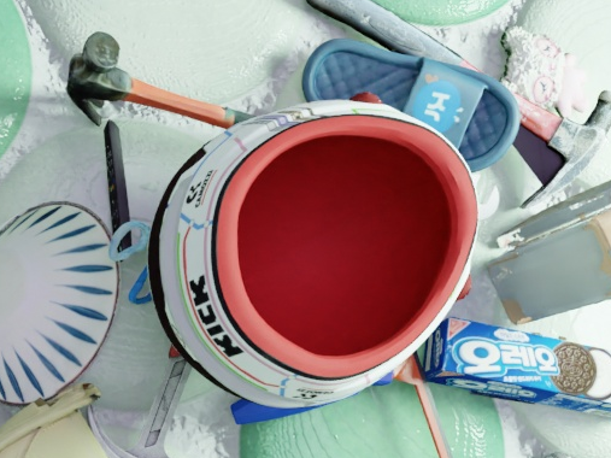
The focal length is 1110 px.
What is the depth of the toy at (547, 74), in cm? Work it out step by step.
Opposite edges: (506, 56), (593, 102)
Physical size: about 10.1 cm
Size in the image = sqrt((593 - 506)^2 + (102 - 56)^2) = 98 px
Distance from the camera = focal length * physical size / size in the image = 1110 * 10.1 / 98 = 114.4 cm
